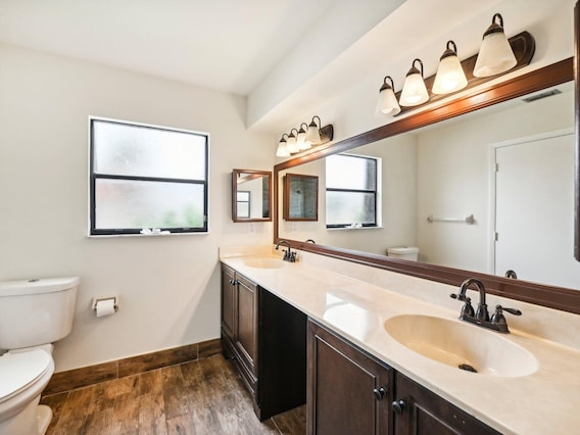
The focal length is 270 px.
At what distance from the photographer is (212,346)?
2.54 meters

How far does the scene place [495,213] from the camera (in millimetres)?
1199

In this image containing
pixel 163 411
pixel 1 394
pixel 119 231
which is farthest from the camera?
pixel 119 231

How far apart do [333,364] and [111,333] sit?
1.96 meters

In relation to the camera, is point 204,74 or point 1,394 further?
point 204,74

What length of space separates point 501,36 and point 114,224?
265cm

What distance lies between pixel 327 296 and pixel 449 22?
1.44 m

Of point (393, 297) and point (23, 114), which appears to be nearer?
point (393, 297)

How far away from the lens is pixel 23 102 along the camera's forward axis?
74.4 inches

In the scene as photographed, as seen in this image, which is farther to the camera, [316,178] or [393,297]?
[316,178]

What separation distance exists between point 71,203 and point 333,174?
202cm

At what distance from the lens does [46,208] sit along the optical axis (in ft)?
6.38

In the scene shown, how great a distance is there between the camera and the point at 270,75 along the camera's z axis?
2.25m

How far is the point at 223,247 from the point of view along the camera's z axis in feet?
8.51

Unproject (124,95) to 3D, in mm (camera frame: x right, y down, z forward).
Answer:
(-1379, -1012, 2197)

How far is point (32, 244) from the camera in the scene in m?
1.91

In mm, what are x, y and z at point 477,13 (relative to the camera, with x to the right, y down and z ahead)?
(796, -866, 1151)

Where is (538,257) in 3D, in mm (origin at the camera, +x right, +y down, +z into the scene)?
(966, 157, 1056)

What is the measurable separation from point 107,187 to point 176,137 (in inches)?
28.4

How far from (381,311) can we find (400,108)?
1079 mm

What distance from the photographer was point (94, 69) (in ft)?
6.88

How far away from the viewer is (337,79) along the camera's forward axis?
5.60 ft

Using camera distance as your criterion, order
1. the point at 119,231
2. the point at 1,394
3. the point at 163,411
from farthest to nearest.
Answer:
the point at 119,231
the point at 163,411
the point at 1,394
